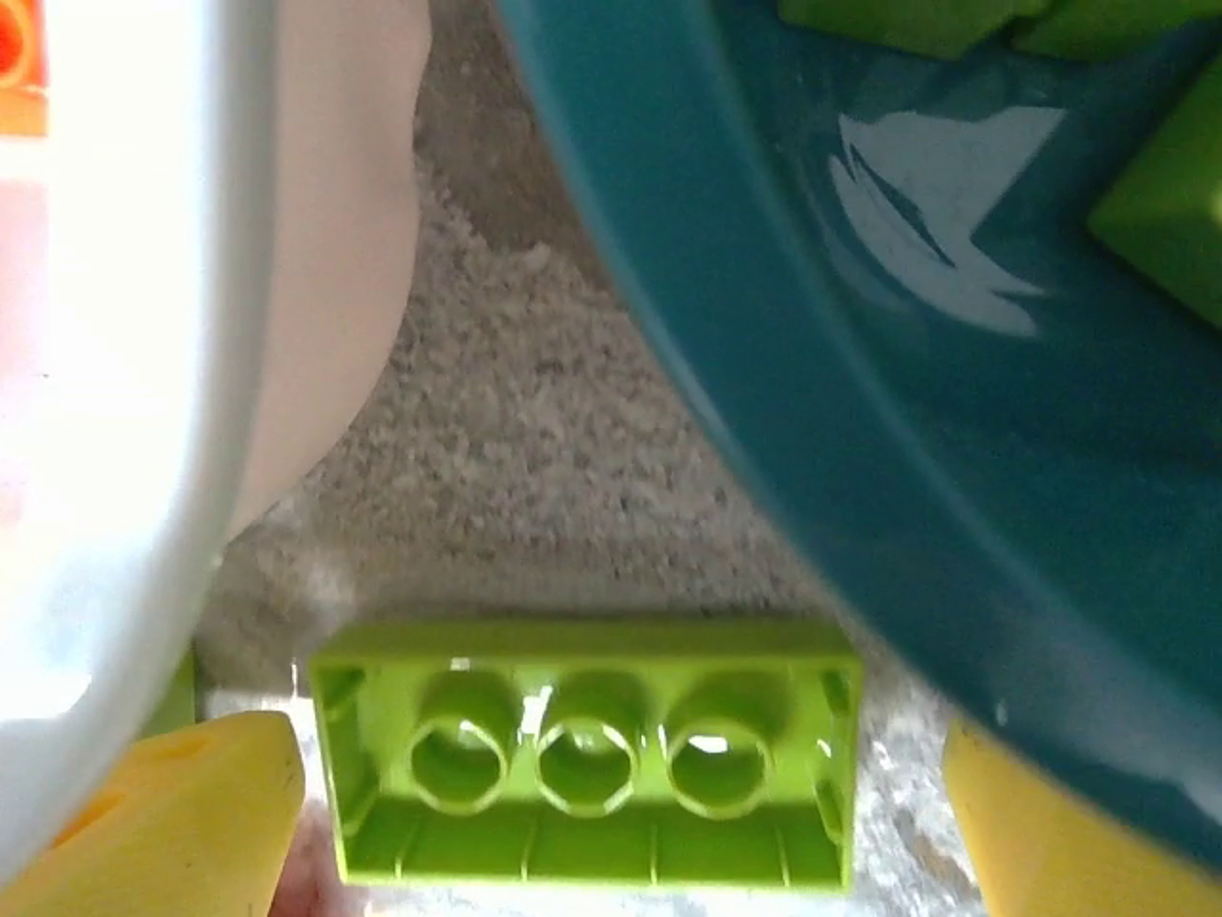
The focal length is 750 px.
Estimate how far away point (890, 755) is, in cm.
10.0
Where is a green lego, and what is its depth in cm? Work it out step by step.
Pixel: (613, 753)
Endpoints: (324, 748), (855, 755)
Size in the image = √((855 − 324)² + (755 − 748)²) = 531 px
Actual size ≈ 6.3 cm
Distance = focal length × actual size ÷ size in the image = 750 × 6.3 ÷ 531 = 8.9 cm
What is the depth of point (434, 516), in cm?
9.6
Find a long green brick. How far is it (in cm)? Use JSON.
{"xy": [913, 33], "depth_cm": 7.0}
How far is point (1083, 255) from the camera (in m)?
0.079
